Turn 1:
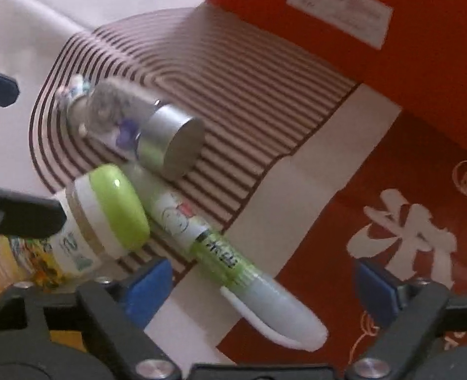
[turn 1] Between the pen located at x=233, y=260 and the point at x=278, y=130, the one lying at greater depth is the point at x=278, y=130.
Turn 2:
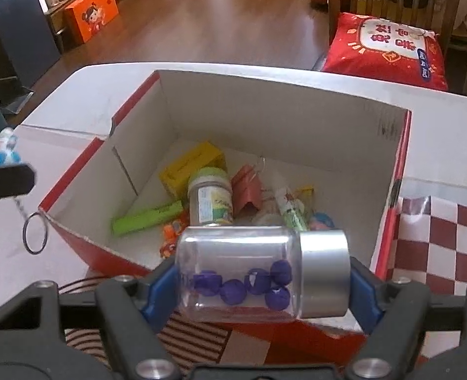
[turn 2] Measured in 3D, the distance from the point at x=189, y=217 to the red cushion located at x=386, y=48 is 82 centimeters.
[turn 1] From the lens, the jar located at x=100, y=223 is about 16 centimeters away.
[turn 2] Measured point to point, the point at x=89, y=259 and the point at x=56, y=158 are 24 centimeters apart.
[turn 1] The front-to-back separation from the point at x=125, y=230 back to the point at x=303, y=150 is 6 centimeters.
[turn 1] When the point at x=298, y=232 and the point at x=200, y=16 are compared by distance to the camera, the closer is the point at x=298, y=232.
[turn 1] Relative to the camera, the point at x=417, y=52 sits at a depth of 20 centimeters.
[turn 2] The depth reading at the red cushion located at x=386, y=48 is 89 centimeters.
